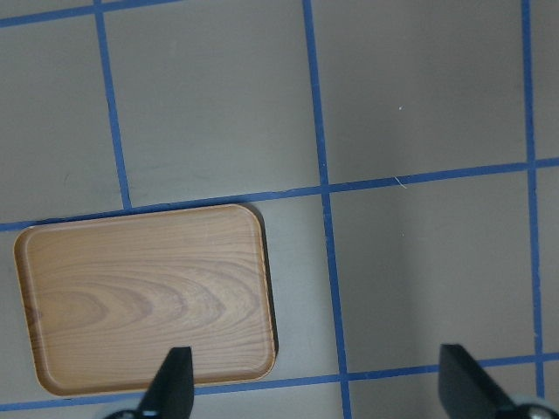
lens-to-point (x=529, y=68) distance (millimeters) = 487
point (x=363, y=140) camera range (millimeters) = 505
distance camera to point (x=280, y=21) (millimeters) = 500
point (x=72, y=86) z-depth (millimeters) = 522
